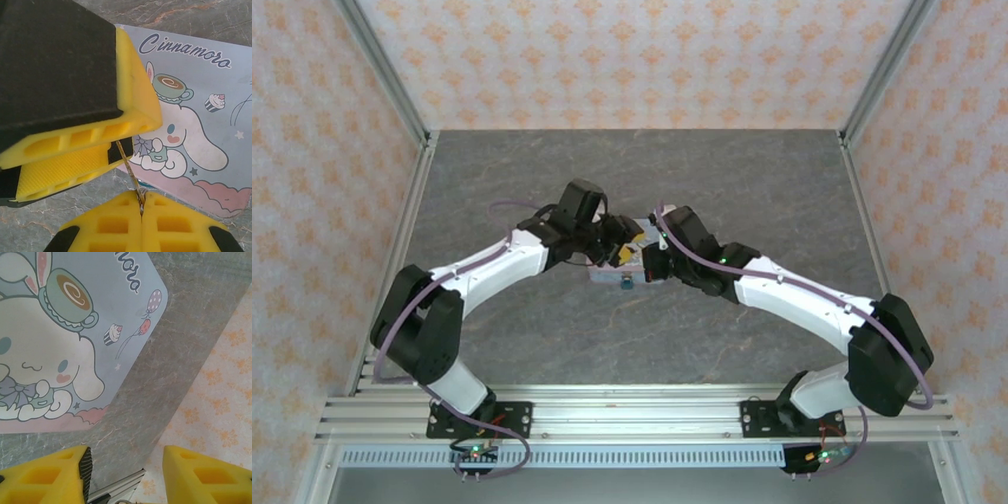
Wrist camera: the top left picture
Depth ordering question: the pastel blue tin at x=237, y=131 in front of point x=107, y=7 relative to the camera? Yep
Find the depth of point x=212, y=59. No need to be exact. About 0.16 m from the camera.
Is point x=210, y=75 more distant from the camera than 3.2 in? Yep
